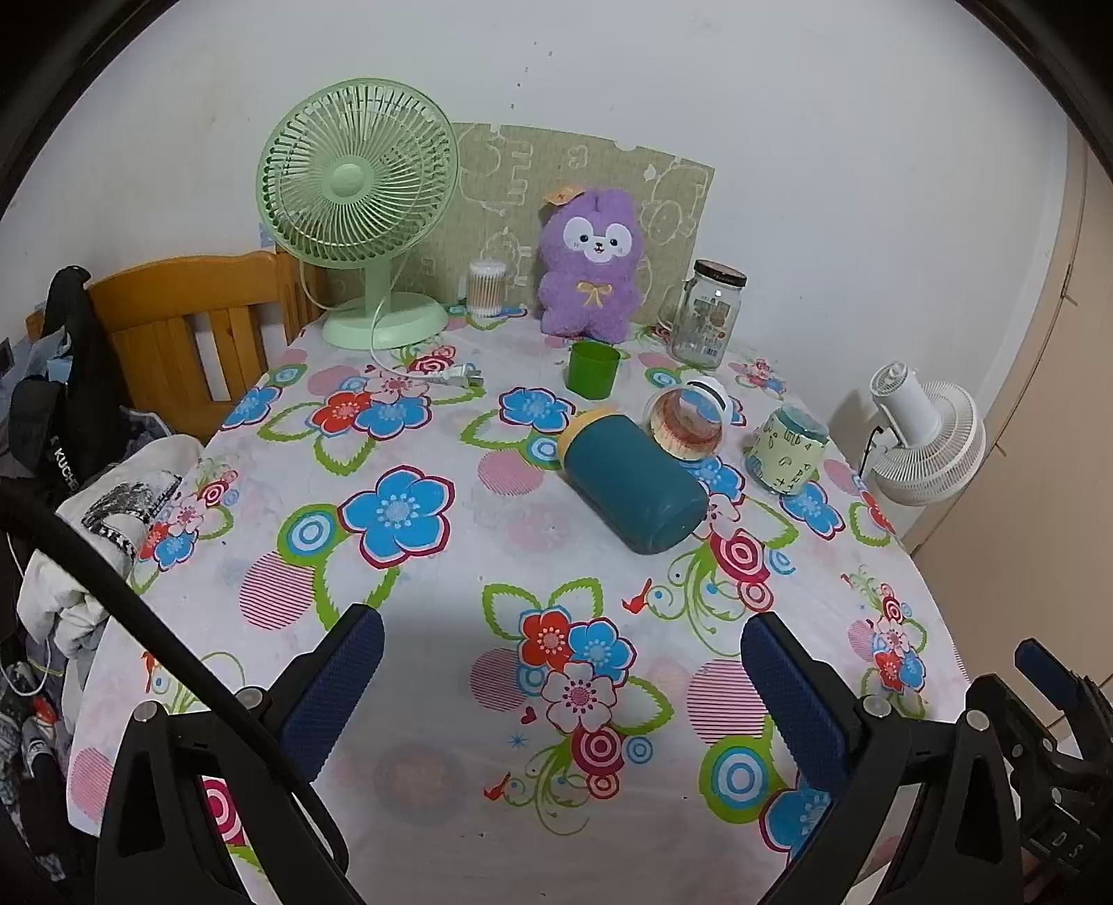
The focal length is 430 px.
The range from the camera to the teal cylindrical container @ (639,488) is 283 millimetres.
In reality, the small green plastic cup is 50 millimetres wide.
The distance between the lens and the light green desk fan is 291 millimetres.
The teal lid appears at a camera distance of 347 millimetres.
